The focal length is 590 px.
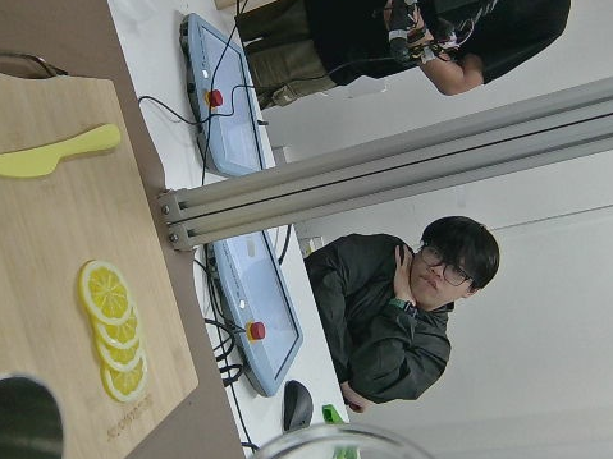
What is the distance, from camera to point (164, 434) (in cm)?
57.9

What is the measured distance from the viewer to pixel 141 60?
2.904 ft

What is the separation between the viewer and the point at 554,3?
146.1 cm

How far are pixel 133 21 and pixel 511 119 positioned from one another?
20.98 inches

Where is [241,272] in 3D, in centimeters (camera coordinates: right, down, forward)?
(-11.0, 7.3, 99.8)

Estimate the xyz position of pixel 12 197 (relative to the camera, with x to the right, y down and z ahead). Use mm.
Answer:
(-219, -24, 431)

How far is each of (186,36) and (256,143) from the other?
0.255m

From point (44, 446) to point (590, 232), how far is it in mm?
2514

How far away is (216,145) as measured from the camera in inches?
39.53

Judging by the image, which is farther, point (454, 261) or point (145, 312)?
point (454, 261)

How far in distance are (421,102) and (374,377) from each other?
135.3 cm

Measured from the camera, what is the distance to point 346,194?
0.591m

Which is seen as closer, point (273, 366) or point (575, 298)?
point (273, 366)

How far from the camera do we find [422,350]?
155.3 centimetres

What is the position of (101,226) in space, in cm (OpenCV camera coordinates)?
(-18.3, -0.2, 52.3)

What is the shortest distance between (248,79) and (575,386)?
2.046 meters

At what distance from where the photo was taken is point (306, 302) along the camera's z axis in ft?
4.366

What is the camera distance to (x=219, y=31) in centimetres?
112.8

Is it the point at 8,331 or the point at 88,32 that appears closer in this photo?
the point at 8,331

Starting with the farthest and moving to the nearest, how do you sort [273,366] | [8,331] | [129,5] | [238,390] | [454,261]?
[454,261]
[273,366]
[238,390]
[129,5]
[8,331]

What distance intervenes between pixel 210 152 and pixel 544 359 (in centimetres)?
204.4

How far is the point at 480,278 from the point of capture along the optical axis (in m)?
1.547

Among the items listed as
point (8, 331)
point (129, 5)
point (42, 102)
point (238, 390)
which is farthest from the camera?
point (238, 390)
